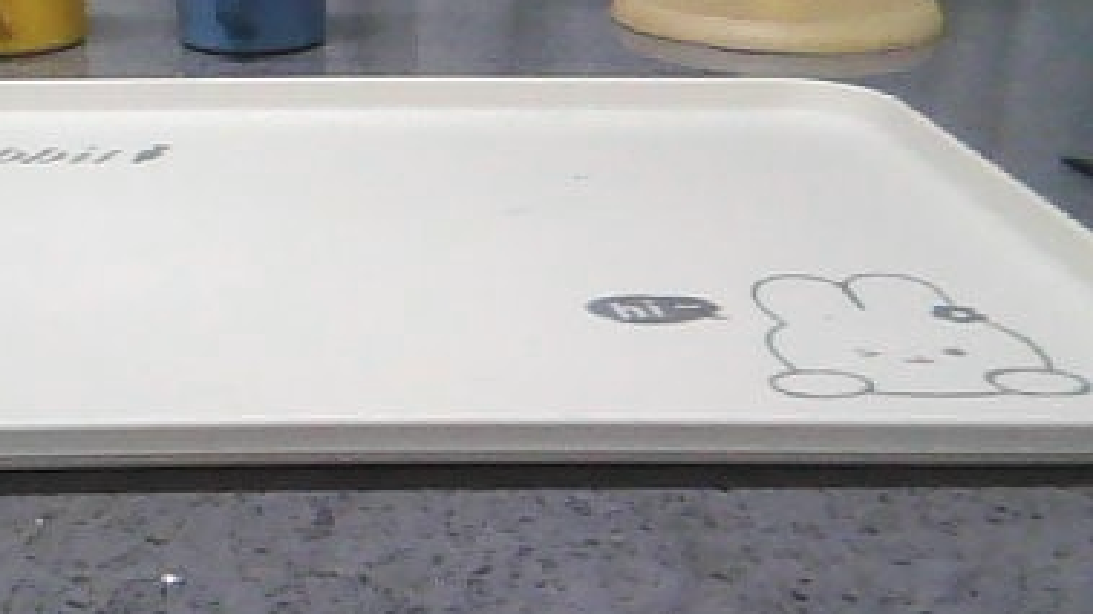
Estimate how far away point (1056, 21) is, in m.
0.779
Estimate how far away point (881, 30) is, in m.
0.629
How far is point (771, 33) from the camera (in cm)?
62.2
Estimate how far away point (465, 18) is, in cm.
77.9
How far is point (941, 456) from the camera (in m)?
0.270
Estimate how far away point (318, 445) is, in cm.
26.7
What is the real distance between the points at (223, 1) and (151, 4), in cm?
21.2
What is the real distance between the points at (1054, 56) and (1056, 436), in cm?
60.6
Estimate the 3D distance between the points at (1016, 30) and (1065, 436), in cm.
60.7
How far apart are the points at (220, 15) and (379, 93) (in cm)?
11.6
